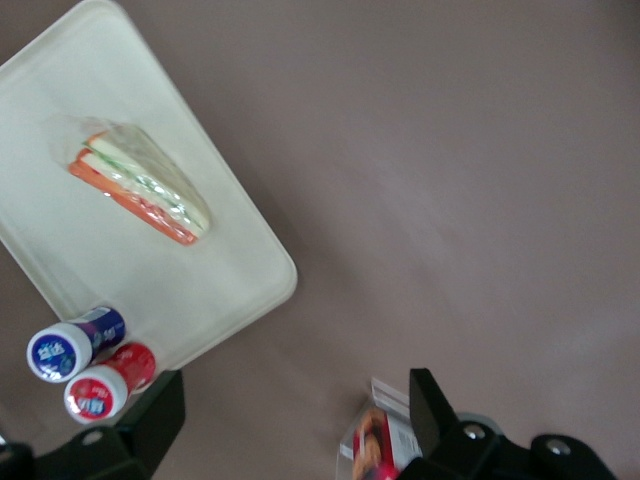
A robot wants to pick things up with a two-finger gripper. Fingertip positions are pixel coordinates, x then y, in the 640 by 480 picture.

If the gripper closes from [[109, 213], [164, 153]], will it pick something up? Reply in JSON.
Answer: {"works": true}

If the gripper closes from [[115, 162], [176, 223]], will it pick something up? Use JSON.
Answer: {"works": false, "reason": "finger_hits_object"}

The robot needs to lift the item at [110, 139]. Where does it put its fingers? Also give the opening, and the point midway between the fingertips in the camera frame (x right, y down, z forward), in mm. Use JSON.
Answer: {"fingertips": [[116, 219], [176, 165]], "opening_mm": 85, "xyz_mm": [-179, -48, 386]}

